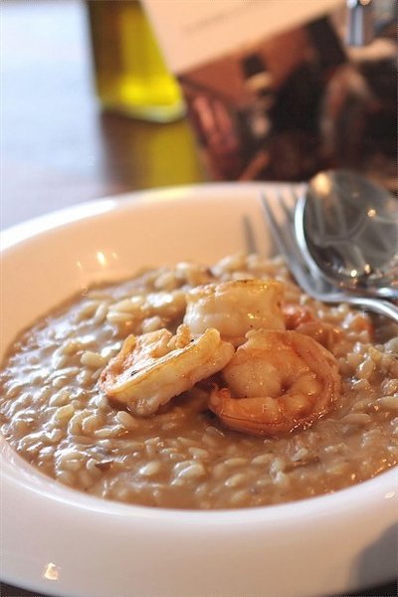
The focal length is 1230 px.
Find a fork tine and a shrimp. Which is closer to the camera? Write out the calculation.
Fork tine: at (287, 242), depth ~ 56.4 cm
Shrimp: at (162, 367), depth ~ 43.4 cm
Compare the depths: 43.4 < 56.4
Closer to the camera: shrimp
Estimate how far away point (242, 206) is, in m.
0.590
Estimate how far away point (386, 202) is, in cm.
56.6
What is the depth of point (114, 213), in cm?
57.9
